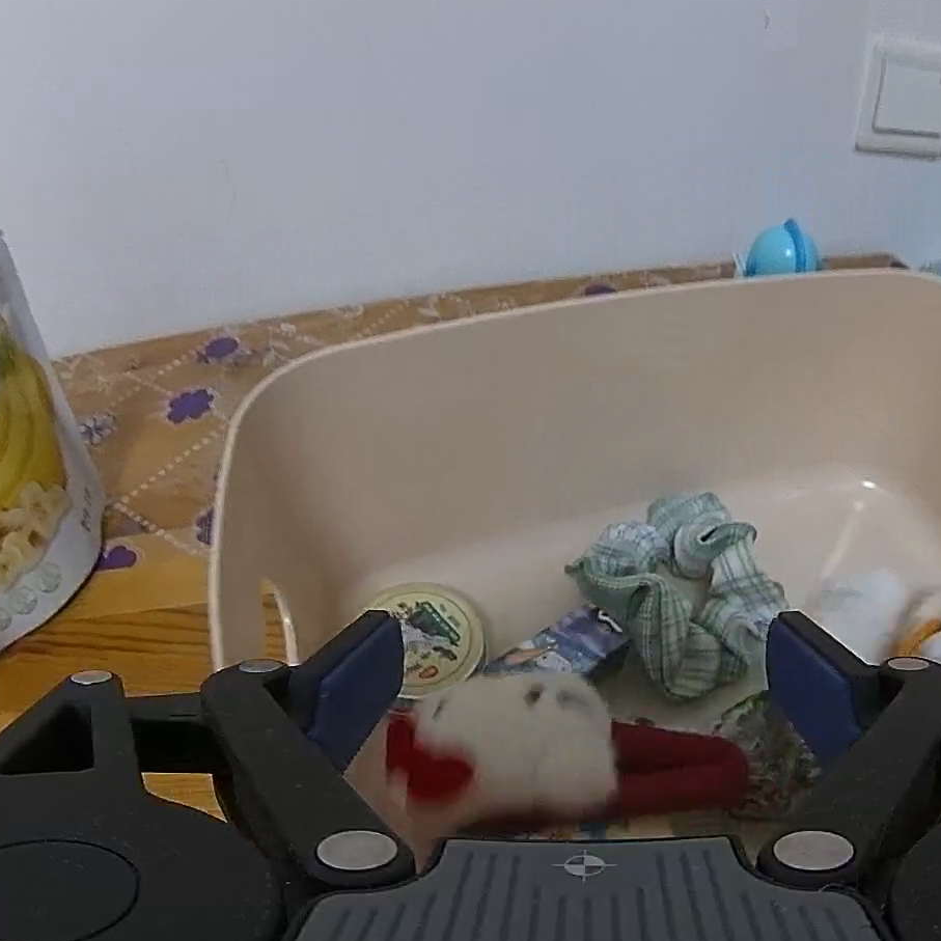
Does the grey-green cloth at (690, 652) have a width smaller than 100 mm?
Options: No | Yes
Yes
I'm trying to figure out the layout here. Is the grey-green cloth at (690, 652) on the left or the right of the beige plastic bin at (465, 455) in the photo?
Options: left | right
right
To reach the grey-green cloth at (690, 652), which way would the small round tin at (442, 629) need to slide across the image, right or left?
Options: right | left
right
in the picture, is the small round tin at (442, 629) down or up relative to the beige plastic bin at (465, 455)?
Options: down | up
down
